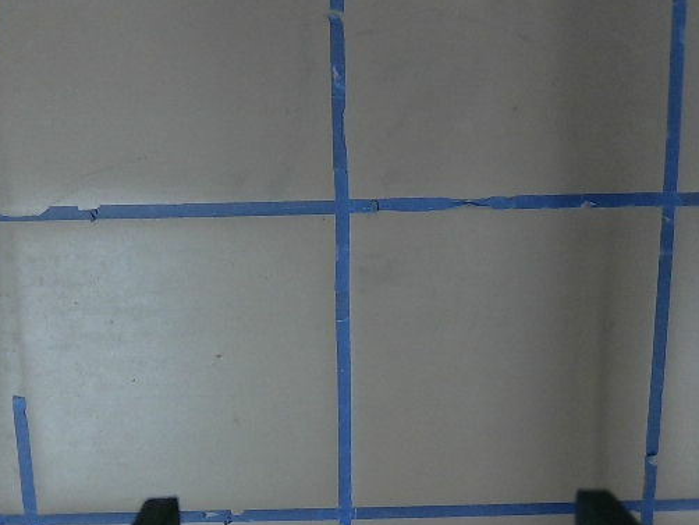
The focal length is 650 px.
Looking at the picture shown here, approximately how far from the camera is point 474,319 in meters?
0.488

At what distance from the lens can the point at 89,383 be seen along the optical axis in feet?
1.583

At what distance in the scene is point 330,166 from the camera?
46.8 centimetres

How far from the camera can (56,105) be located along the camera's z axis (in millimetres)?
453

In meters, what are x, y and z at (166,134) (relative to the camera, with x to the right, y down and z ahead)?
(-0.131, -0.091, 0.460)

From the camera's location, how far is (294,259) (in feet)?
1.562

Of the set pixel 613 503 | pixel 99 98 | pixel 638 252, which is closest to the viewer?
pixel 613 503

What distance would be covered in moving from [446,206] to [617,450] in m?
0.234

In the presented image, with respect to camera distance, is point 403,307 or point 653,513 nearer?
point 403,307

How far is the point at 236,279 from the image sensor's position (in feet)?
1.562

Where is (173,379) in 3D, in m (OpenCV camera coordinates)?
(-0.133, 0.089, 0.485)

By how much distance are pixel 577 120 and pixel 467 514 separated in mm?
310

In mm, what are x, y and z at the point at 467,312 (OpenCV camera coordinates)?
(88, 38, 487)

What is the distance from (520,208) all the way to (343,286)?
0.141 metres

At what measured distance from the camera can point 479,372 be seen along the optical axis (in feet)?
1.621

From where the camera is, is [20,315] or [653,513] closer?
[20,315]

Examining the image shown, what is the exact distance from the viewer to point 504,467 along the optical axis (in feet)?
1.659

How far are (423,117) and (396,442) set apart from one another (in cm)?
24.5

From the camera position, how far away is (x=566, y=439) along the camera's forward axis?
50.5 cm

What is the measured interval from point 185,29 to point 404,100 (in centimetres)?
16.1

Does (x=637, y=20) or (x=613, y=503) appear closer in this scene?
(x=613, y=503)

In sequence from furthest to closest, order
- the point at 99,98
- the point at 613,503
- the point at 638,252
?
the point at 638,252, the point at 99,98, the point at 613,503

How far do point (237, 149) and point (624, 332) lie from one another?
12.53 inches
